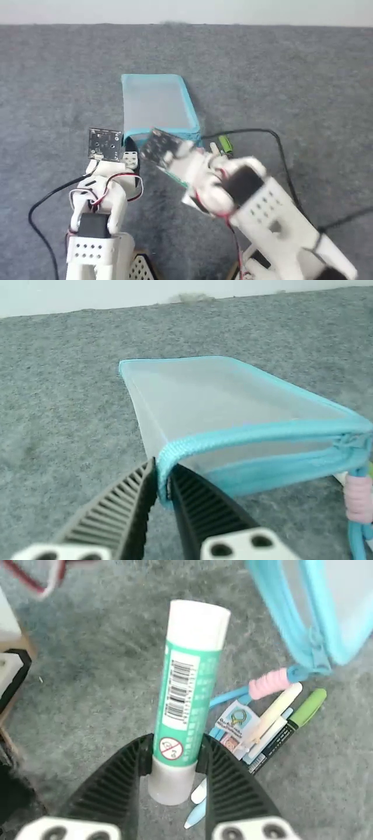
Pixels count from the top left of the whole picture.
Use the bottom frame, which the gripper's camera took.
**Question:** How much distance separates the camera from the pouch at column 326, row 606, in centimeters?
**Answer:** 13.1 centimeters

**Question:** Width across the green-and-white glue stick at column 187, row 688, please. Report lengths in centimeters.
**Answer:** 2.1 centimeters

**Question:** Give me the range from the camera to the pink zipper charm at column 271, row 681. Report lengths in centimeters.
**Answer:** 21.3 centimeters

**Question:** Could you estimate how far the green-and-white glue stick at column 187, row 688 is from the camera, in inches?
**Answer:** 4.0 inches

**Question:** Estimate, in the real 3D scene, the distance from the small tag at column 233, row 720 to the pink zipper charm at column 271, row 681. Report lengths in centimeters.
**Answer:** 4.7 centimeters

